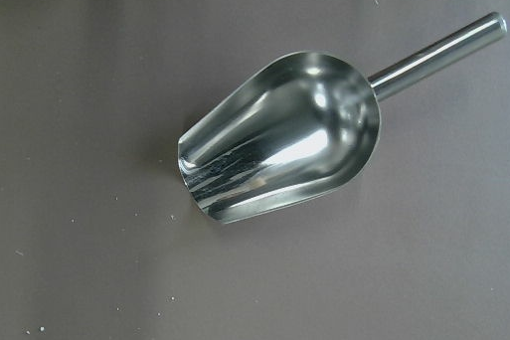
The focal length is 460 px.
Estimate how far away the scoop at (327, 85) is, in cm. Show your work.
True size ≈ 8.0 cm
Opposite edges: (300, 52), (376, 143)
Apparent size = √((376 − 300)² + (143 − 52)²) = 119 px
Depth = focal length × true size ÷ apparent size = 460 × 8.0 ÷ 119 = 30.9 cm
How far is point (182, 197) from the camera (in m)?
0.35
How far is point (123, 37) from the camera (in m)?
0.34
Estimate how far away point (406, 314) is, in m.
0.36
